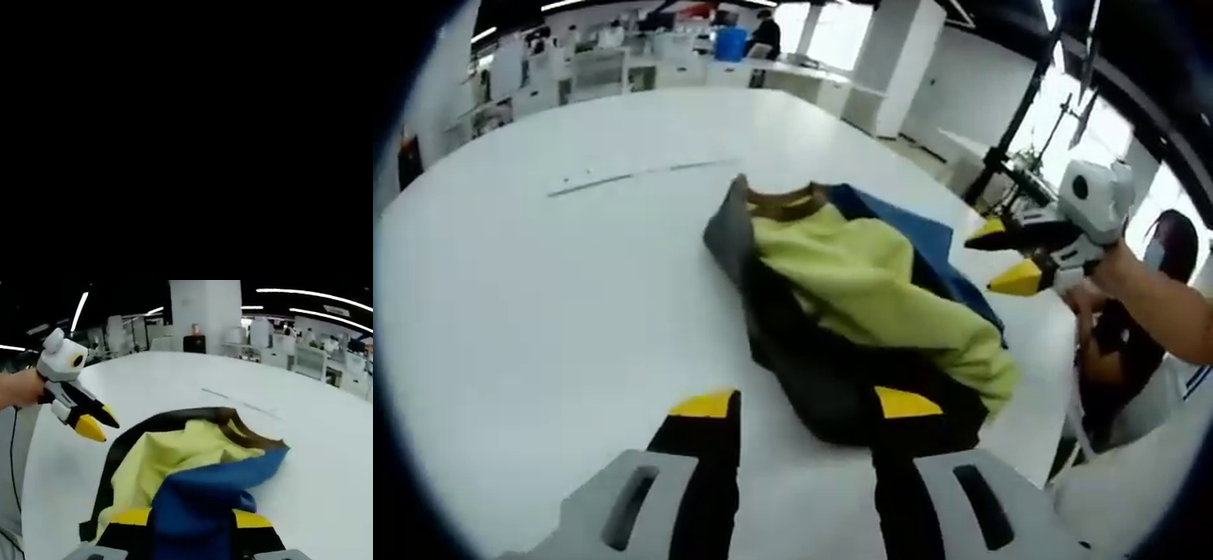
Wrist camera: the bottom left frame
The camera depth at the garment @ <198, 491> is 0.145 metres.
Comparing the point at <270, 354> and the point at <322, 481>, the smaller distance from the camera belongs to the point at <322, 481>.
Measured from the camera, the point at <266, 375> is 0.691 metres away.
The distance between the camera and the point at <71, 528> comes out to 0.152 metres.
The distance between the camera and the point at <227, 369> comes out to 0.780 metres.
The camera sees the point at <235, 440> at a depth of 0.284 metres.
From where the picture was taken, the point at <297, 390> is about 0.529 metres away.
